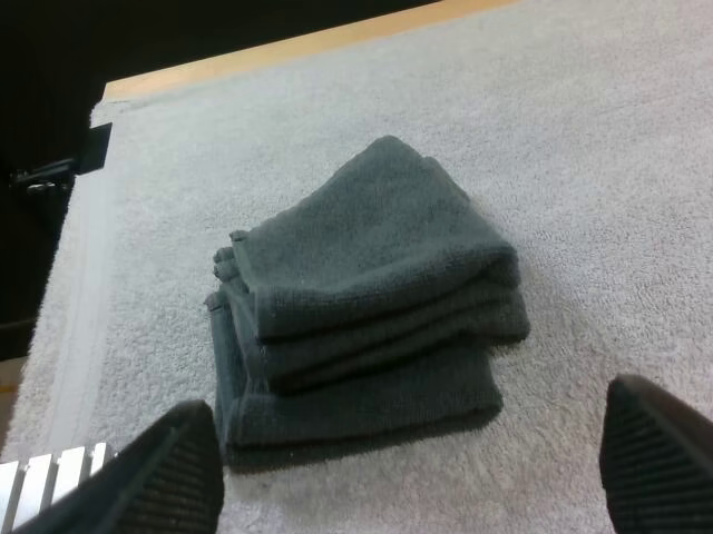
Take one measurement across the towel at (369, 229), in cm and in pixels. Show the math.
Physical size ≈ 14.6 cm
Edge pixels: (233, 260), (471, 207)
Size in pixels = √((471 − 233)² + (260 − 207)²) = 244 px
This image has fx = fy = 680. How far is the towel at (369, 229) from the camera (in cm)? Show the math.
Distance = focal length × physical size ÷ size in pixels = 680 × 14.6 ÷ 244 = 40.7 cm
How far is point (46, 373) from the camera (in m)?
0.44
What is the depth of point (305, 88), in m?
0.61
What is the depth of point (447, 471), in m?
0.34
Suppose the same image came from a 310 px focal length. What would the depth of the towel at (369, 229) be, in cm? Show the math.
Distance = focal length × physical size ÷ size in pixels = 310 × 14.6 ÷ 244 = 18.5 cm
